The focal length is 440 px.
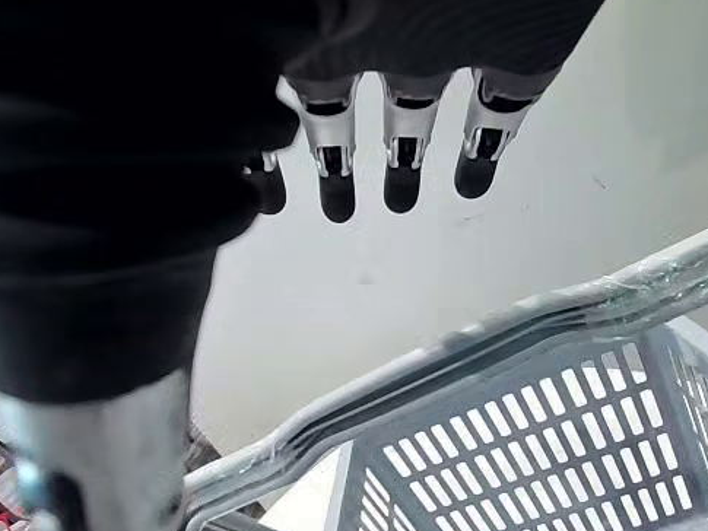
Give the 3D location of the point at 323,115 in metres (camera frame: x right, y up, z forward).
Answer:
(-0.010, 0.049, 0.147)

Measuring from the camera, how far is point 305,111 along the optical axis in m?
0.14

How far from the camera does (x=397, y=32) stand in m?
0.07

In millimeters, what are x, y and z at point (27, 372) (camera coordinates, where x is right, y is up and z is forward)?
(-45, -15, 58)

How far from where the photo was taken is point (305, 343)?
808mm

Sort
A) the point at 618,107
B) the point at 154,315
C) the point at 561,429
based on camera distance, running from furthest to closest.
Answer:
the point at 618,107
the point at 561,429
the point at 154,315

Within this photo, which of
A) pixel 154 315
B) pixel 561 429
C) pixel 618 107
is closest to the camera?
pixel 154 315

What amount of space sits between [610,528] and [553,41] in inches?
15.98

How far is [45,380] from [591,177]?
73.0 centimetres

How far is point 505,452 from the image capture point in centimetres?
34.1

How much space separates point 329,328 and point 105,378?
74.0cm

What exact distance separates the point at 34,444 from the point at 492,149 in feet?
0.55

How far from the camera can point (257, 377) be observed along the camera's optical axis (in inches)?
33.18

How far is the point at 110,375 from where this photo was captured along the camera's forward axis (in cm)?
6.1

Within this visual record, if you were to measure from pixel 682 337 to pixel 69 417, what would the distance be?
1.034ft

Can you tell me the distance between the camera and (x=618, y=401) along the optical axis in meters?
0.32

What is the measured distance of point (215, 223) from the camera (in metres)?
0.06

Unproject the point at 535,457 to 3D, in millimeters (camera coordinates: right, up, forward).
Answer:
(138, -147, 340)

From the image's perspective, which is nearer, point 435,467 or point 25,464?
point 25,464

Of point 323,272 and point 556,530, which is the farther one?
point 323,272

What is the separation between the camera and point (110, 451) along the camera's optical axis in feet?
0.22

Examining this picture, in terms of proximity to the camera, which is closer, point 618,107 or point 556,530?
point 556,530

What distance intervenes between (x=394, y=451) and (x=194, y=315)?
31.7 centimetres
